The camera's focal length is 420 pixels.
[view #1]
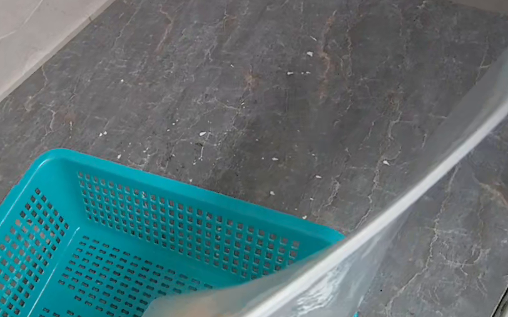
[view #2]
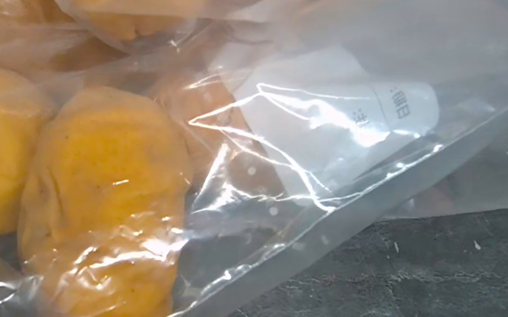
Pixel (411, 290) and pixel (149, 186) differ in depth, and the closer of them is pixel (149, 186).
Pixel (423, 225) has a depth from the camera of 231 millimeters.
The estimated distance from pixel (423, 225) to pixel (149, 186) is 154 millimeters.
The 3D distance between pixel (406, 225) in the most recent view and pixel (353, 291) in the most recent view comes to 47 millimeters.
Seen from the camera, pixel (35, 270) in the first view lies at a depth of 437 millimeters.
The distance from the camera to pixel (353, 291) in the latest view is 196 millimeters.
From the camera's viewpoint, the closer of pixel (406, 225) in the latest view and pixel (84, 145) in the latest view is pixel (84, 145) in the latest view.
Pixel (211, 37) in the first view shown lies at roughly 732 millimeters from the camera.
